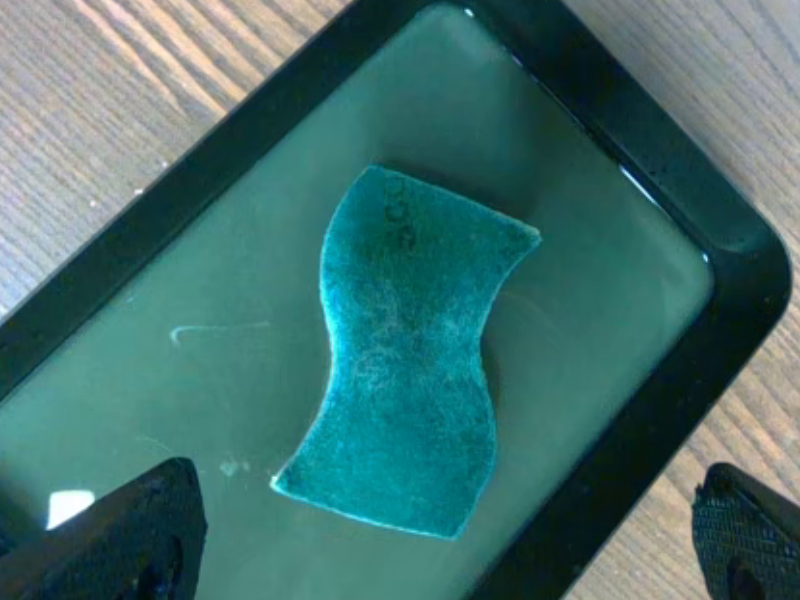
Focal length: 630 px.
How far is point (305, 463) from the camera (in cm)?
20.3
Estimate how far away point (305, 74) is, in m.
0.212
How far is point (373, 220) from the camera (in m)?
0.208
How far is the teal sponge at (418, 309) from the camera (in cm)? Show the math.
Physical span ≈ 11.3 cm
Edge pixels: (372, 523), (444, 190)
Span in pixels = √((444 - 372)² + (523 - 190)²) = 341 px
Distance from the camera = focal length · physical span / span in pixels = 630 · 11.3 / 341 = 20.9 cm
